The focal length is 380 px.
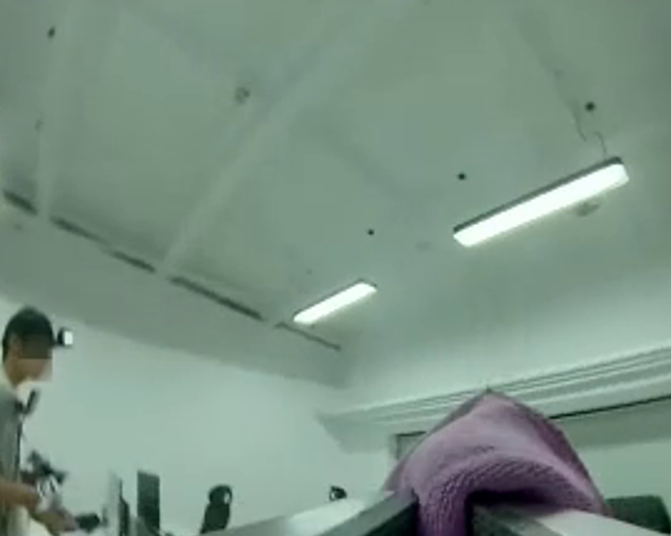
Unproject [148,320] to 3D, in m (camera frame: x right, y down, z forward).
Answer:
(-2.190, 0.563, 4.388)

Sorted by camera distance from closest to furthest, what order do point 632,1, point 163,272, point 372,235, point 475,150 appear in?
point 632,1 → point 475,150 → point 372,235 → point 163,272

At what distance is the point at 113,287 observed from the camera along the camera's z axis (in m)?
4.288

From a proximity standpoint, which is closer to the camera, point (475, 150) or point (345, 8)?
point (345, 8)

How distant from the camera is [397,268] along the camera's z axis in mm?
4084

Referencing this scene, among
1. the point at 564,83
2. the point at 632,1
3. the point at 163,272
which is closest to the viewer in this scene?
the point at 632,1

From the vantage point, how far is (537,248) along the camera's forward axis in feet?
10.852

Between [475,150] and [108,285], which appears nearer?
[475,150]

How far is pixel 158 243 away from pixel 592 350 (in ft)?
14.840

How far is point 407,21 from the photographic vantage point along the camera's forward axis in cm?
189.1

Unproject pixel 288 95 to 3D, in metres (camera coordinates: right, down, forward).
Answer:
(-0.320, -1.054, 2.322)

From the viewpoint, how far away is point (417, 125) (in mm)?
2503

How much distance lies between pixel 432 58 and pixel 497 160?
0.953 m

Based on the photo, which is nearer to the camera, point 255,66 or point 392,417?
point 255,66

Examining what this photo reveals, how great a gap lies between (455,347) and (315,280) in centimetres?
182.5

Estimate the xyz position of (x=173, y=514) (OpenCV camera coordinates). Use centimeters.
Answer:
(-183.9, 248.8, 352.9)

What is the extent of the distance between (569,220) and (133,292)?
15.595 feet

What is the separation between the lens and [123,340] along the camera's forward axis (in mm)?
4109

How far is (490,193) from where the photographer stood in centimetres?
290.1

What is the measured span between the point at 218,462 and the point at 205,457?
0.159 meters

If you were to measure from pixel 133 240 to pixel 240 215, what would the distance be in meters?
1.469

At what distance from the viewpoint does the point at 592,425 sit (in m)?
2.662

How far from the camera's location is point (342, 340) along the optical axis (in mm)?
5855
